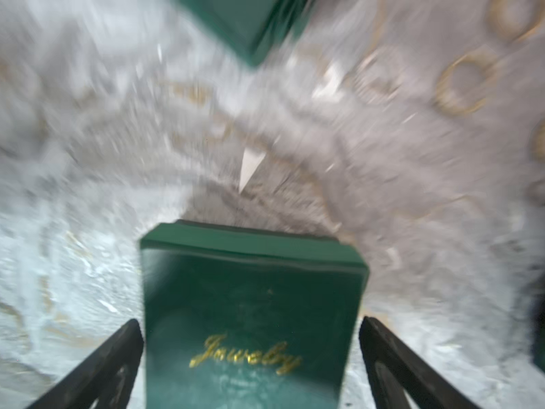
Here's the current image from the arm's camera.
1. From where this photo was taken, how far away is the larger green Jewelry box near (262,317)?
Along the camera's viewing axis, the larger green Jewelry box near (262,317) is 8.6 centimeters out.
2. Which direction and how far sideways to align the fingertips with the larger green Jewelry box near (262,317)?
Compared with the fingertips, the larger green Jewelry box near (262,317) sits off to the side by 0.2 centimeters right.
